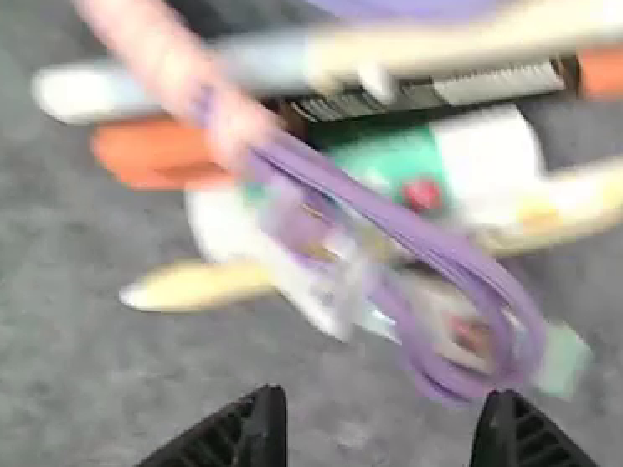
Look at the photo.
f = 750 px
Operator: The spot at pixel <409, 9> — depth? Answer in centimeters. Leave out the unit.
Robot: 17.5
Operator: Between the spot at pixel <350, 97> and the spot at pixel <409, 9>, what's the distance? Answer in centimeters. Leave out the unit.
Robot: 2.4
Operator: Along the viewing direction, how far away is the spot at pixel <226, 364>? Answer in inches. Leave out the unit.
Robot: 8.2
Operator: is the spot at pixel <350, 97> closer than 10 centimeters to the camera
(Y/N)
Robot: N
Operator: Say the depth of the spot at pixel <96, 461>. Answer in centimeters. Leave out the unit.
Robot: 21.6
